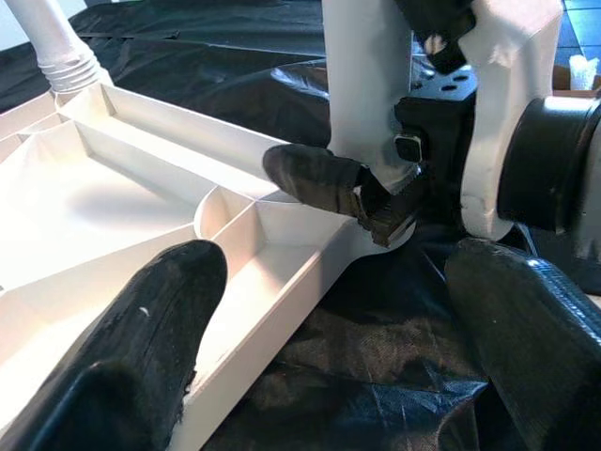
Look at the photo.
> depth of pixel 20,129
about 31.5 cm
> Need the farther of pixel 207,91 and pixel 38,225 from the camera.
pixel 207,91
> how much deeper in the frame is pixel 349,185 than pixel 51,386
about 8.7 cm
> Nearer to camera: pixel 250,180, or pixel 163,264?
pixel 163,264
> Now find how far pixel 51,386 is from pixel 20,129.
about 34.4 cm
